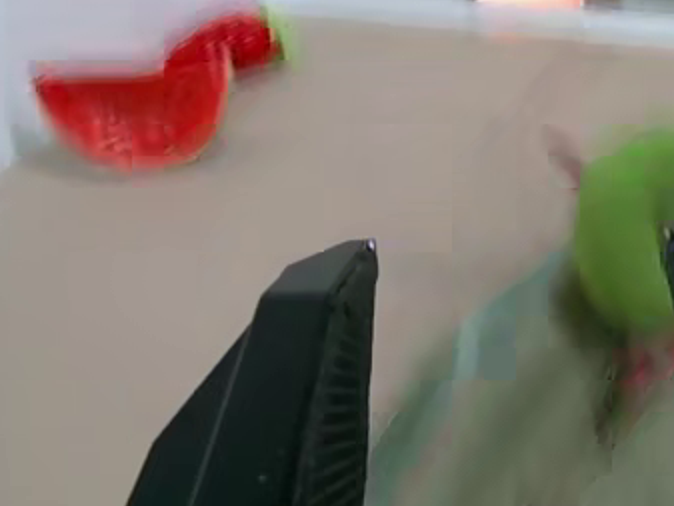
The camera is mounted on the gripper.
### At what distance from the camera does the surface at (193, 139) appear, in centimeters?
58.5 centimeters.

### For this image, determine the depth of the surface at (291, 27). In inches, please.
31.5 inches.

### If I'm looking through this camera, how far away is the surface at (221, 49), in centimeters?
69.2 centimeters.

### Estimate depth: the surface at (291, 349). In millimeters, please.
72 millimeters.

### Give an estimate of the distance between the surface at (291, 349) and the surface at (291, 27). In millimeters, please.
766 millimeters.

